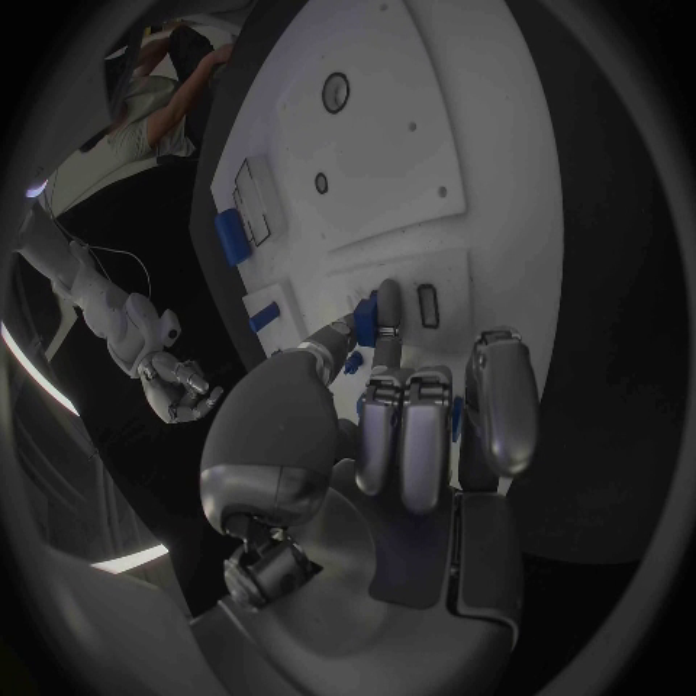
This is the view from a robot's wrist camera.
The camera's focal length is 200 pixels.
Which is nearer in depth, the point at <445, 357> or the point at <447, 235>? -> the point at <447, 235>
Tell me the distance between the camera and the point at <267, 284>. Give it in millimeters. -> about 249 millimeters
Are the camera and the point at <208, 260> separated by more than 800 millimeters? -> no
From where this photo was taken, how far away is the point at <347, 300> (millimeters)? -> about 160 millimeters
Is the point at <270, 239> located more distant from the camera compared to the point at <495, 289>? -> yes
If you measured straight from the point at <447, 235> to the point at <347, 300> with a ruler, what would you get (millimeters)? -> about 87 millimeters
